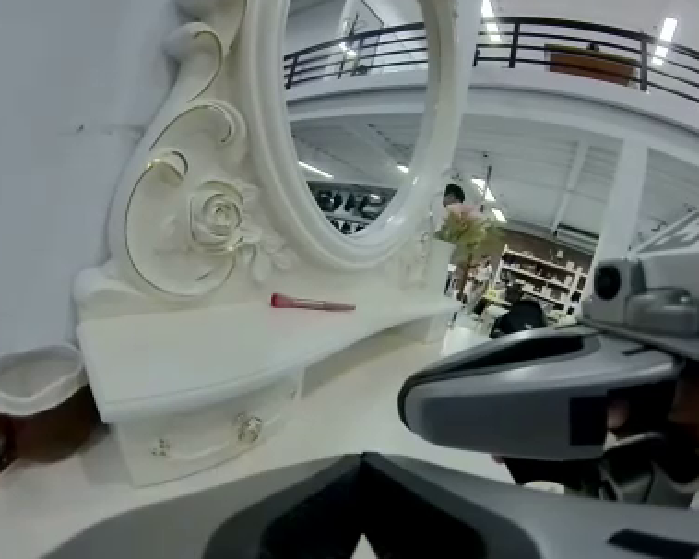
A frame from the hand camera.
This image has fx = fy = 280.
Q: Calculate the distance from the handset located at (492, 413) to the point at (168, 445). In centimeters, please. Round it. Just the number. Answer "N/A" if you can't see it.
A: N/A
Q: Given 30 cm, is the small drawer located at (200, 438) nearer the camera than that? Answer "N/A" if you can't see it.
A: Yes
